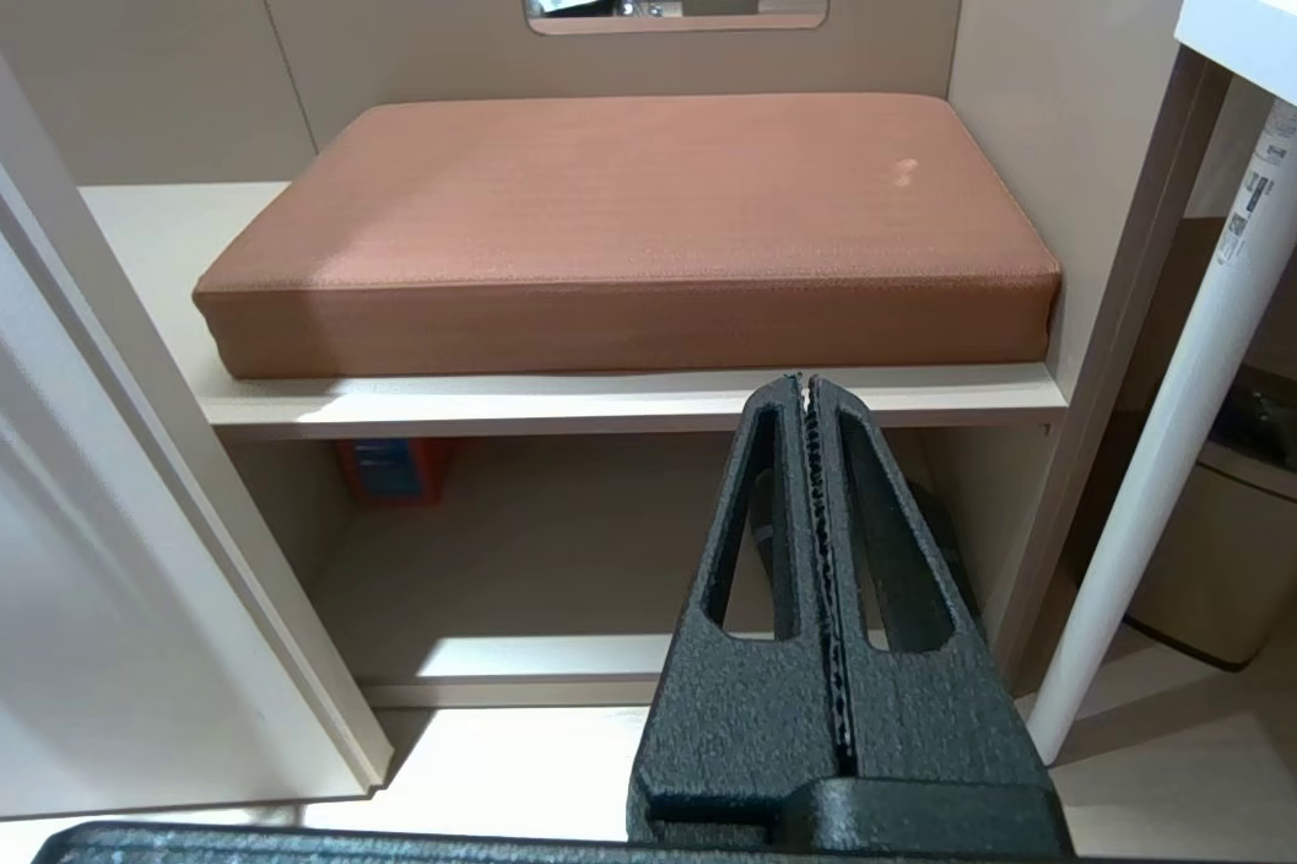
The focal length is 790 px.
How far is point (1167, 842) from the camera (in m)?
0.77
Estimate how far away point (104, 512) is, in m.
0.55
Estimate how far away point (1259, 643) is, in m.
0.88
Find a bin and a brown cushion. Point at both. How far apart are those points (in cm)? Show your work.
Bin: at (1292, 449), depth ≈ 74.7 cm
Brown cushion: at (692, 231), depth ≈ 65.3 cm
Offset across the image ≈ 60.3 cm
Depth offset = 74.7 - 65.3 = 9.4 cm
Total distance = √(offset across the image² + depth offset²) = √(60.3² + 9.4²) = 61.0 cm
